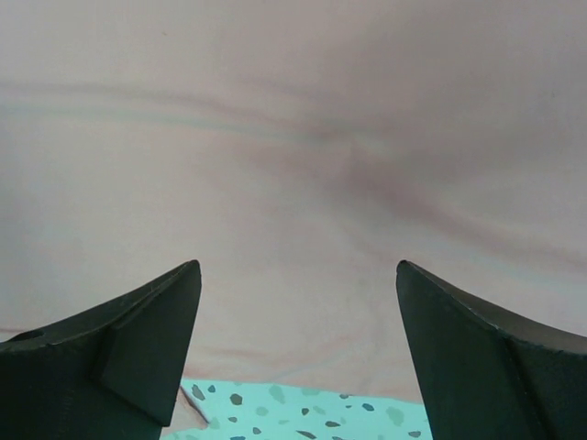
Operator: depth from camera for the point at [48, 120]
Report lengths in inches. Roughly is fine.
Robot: 9 in
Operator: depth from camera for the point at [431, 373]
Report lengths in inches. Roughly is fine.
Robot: 4 in
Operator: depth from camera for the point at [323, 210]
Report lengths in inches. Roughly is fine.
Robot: 8 in
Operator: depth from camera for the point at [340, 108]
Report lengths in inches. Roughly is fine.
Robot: 7 in
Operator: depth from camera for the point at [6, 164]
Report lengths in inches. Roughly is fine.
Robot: 10 in
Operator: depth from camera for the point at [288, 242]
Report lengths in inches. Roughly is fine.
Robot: 9 in
